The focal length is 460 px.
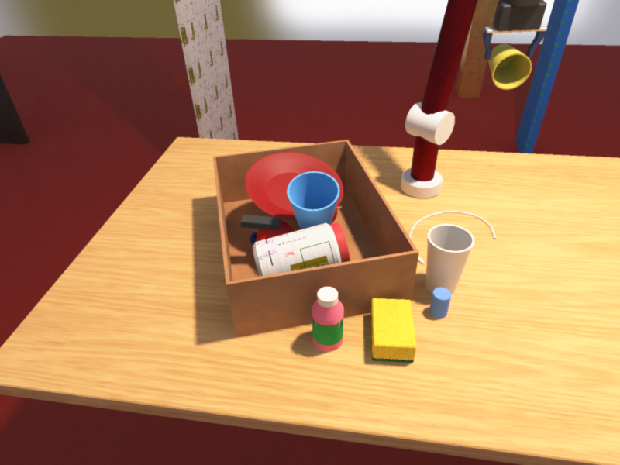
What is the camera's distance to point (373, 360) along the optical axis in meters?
0.70

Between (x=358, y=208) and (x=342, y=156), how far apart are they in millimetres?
130

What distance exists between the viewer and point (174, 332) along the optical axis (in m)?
0.75

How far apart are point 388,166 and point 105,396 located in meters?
0.81

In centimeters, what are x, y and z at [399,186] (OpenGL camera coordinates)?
(21.3, 11.0, -108.5)

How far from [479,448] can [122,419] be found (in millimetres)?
1311

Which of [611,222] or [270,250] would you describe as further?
[611,222]

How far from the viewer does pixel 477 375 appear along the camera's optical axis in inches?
26.48

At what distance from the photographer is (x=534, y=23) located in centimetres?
101.2

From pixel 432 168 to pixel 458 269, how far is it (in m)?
0.33

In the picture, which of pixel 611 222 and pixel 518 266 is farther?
pixel 611 222

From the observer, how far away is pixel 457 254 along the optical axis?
28.56 inches

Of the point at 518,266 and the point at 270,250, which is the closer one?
the point at 270,250

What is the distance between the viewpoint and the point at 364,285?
730mm

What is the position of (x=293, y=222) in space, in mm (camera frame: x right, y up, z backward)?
(-36, 21, -976)

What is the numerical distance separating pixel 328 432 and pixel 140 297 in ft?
1.35

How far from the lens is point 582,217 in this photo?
970 mm

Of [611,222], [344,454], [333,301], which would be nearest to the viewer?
[333,301]

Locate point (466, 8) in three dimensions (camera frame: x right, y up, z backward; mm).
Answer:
(290, 413, -842)

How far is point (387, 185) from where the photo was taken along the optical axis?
108.9 centimetres

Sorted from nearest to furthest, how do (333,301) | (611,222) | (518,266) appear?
1. (333,301)
2. (518,266)
3. (611,222)

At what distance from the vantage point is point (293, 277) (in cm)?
68.6

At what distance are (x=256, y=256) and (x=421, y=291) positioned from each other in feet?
1.00
